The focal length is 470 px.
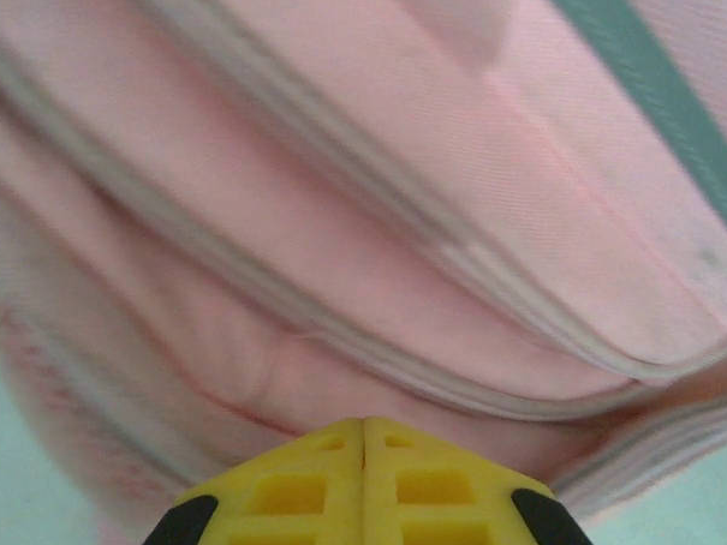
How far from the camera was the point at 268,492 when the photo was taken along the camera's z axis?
0.070 metres

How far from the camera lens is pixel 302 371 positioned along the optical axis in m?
0.123

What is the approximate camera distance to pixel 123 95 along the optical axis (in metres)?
0.095

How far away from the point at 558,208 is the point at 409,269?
0.036 metres

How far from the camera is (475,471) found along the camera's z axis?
2.74 inches

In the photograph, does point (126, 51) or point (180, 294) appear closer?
point (126, 51)

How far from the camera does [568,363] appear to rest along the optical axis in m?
0.126

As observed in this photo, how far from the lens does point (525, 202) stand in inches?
4.03

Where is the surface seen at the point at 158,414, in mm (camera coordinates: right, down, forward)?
(-53, 37, 122)

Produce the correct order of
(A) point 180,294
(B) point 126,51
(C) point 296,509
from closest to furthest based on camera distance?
(C) point 296,509 < (B) point 126,51 < (A) point 180,294

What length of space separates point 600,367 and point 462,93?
80mm

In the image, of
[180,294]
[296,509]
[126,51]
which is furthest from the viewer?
[180,294]

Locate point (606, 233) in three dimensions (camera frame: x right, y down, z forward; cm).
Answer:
(5.7, -0.9, 11.0)

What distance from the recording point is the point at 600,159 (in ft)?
0.346

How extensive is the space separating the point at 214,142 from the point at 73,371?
0.230ft

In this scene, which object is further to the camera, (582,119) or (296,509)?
(582,119)

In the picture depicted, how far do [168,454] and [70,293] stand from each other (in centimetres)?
4.9

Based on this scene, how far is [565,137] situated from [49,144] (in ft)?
0.368

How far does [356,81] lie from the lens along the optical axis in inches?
3.52

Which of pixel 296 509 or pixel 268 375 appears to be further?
pixel 268 375

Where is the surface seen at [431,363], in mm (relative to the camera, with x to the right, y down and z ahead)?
(17, 23, 118)

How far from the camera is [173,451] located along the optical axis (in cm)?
12.4

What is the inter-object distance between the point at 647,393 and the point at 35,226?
16.1 centimetres
